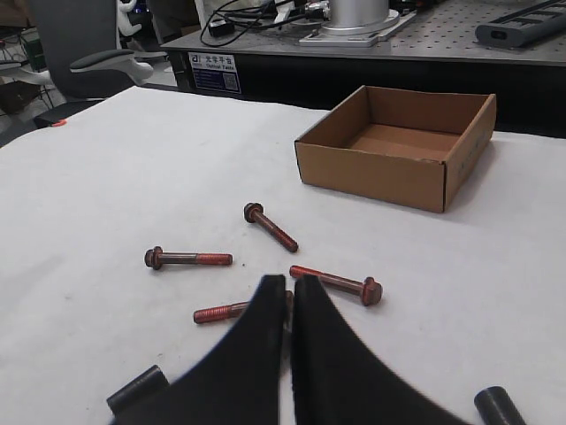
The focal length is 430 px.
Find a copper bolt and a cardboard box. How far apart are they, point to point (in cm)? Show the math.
Copper bolt: at (156, 257), depth ≈ 36.5 cm
Cardboard box: at (400, 146), depth ≈ 47.8 cm
Gap in the image plane ≈ 25.7 cm
Depth gap = 47.8 − 36.5 = 11.3 cm
Total distance = √(gap in the image plane² + depth gap²) = √(25.7² + 11.3²) = 28.1 cm
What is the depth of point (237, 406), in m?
0.062
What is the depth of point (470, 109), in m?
0.457
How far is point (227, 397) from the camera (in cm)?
6.4
